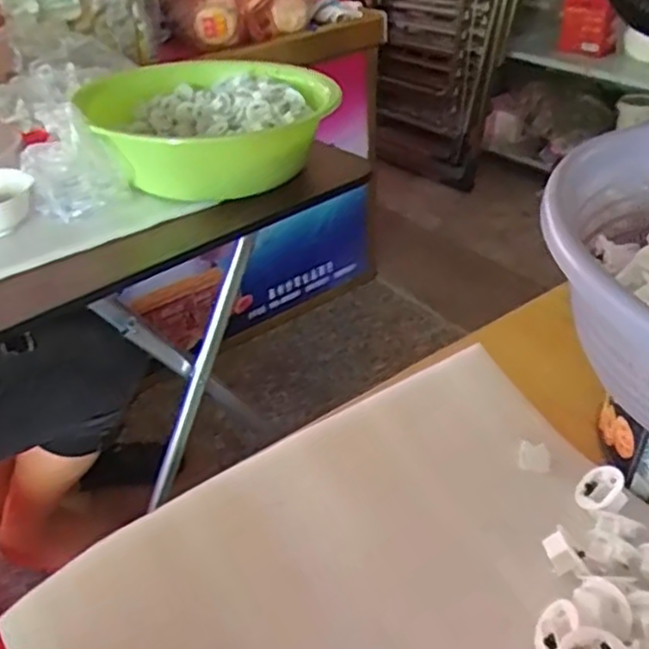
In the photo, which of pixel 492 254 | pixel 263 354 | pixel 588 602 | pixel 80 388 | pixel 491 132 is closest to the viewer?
pixel 588 602

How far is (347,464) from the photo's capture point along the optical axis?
45.3 centimetres

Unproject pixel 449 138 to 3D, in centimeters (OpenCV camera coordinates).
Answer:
(41.8, -62.2, 227.3)

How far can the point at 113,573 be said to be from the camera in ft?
1.364

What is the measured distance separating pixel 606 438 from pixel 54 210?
2.137ft

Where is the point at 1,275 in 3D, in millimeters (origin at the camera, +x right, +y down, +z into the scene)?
(-358, -55, 753)

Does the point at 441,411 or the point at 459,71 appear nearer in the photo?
the point at 441,411

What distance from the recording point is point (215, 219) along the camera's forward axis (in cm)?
86.1

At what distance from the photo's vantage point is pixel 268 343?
5.638 ft

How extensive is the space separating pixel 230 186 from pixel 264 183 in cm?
4.4

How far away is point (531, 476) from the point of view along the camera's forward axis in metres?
0.460

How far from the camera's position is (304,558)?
1.447 ft

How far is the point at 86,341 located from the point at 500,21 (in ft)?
5.671

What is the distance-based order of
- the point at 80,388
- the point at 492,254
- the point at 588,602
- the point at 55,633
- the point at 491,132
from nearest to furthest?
the point at 588,602 → the point at 55,633 → the point at 80,388 → the point at 492,254 → the point at 491,132

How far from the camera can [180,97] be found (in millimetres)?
976

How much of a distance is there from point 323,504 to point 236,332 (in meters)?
1.320

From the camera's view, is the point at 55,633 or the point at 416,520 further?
the point at 416,520

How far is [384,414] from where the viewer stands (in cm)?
47.5

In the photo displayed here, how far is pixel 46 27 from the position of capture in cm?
119.3

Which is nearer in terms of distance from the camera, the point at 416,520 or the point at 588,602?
the point at 588,602

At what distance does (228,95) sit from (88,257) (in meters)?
0.325

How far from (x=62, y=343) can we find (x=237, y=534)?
535 mm

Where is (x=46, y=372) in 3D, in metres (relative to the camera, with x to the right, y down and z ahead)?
(-0.358, 0.062, 0.878)
